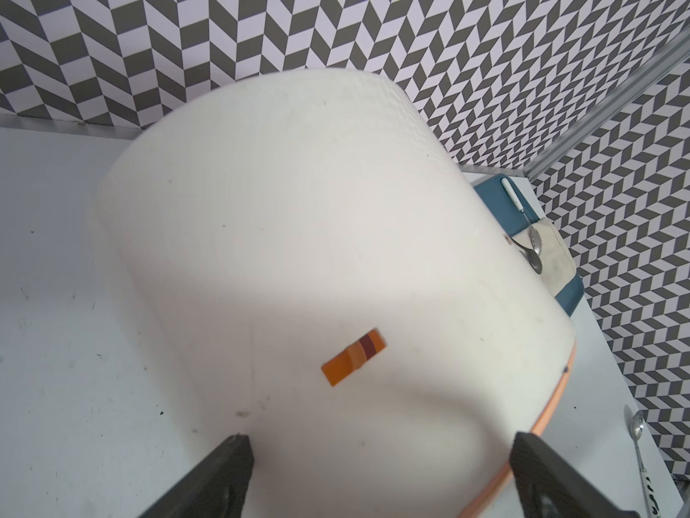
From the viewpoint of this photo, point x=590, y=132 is 24.4 in away.
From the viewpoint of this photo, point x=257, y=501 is 3.8 in away.
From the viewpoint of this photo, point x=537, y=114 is 22.2 in away.
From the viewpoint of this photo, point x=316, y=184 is 4.8 in away.
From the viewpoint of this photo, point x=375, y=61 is 15.1 in away.
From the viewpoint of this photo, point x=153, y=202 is 5.0 in away.
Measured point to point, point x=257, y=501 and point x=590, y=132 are 33.2 in apart.
